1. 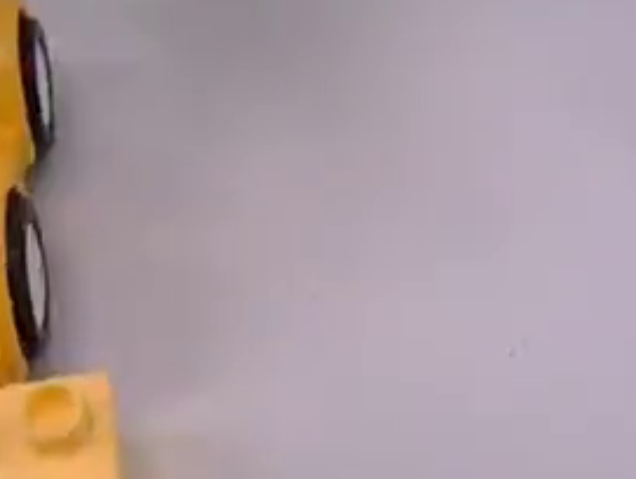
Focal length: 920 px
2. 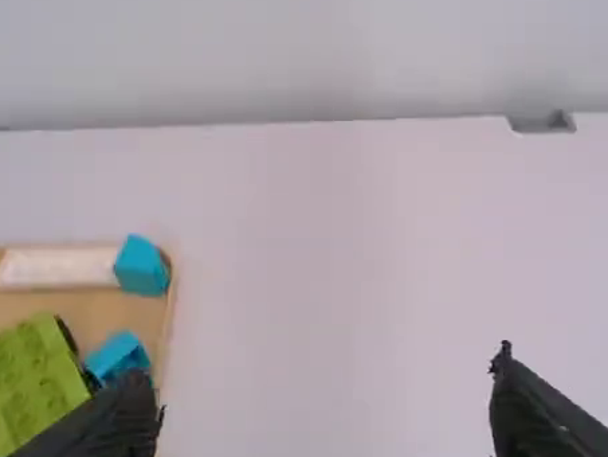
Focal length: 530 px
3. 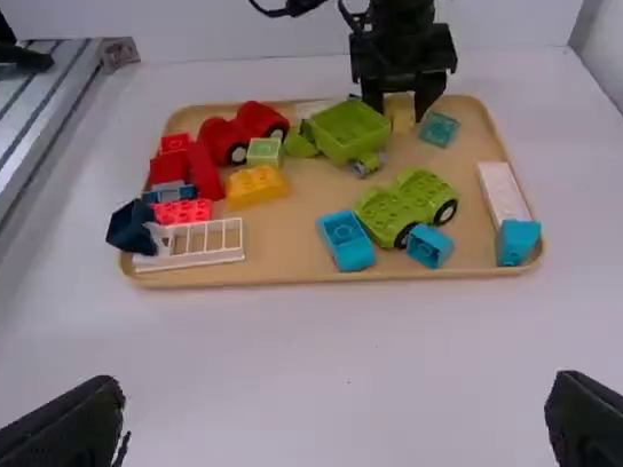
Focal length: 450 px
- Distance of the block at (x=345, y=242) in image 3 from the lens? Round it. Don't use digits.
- Thirty-nine centimetres.
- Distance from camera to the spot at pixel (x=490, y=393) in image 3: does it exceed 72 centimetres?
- No.
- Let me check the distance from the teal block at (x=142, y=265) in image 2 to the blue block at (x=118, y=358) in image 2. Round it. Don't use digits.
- Seven centimetres.
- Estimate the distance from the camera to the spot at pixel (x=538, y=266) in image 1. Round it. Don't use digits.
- Eighteen centimetres.
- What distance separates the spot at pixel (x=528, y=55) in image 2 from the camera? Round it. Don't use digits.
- Fifty-one centimetres.
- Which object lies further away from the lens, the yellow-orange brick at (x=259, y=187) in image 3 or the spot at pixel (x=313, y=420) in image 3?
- The yellow-orange brick at (x=259, y=187) in image 3.
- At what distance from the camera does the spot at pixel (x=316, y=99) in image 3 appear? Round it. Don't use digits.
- Fifty-six centimetres.
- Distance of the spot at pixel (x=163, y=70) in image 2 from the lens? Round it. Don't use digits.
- Fifty-two centimetres.
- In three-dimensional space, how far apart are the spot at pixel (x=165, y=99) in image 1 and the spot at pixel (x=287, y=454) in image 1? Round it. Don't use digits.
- Nine centimetres.
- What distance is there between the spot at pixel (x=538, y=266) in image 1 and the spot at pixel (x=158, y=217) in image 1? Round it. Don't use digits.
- Seven centimetres.
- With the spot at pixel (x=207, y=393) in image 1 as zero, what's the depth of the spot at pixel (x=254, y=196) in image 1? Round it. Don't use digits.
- Three centimetres.
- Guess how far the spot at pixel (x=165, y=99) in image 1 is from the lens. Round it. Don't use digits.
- Twenty centimetres.
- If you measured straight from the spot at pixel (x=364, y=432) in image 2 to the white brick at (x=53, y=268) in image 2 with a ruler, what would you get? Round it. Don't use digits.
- Twenty-five centimetres.
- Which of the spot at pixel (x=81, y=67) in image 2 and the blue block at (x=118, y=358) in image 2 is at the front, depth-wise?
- The blue block at (x=118, y=358) in image 2.
